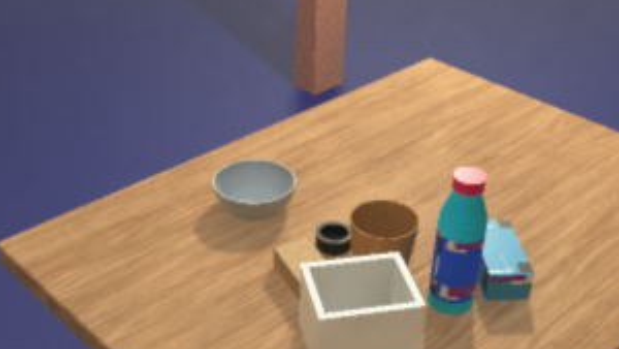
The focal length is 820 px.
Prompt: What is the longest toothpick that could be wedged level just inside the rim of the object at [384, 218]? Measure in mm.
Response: 68 mm.

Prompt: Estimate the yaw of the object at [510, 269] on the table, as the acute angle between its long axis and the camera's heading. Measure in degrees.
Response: 5°.

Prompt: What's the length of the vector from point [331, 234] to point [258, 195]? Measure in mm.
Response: 118 mm.

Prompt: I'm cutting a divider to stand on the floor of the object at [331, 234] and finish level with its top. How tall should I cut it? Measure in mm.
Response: 13 mm.

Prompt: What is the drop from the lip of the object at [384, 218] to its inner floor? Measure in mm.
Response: 65 mm.

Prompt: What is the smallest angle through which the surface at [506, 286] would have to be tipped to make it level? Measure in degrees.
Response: 89°.

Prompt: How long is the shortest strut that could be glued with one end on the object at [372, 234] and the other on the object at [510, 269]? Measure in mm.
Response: 67 mm.

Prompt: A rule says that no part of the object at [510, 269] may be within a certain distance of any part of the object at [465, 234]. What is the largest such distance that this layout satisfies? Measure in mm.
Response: 12 mm.

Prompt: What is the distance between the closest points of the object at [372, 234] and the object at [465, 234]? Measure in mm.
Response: 24 mm.

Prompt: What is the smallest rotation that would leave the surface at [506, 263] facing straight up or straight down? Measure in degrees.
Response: 1°.

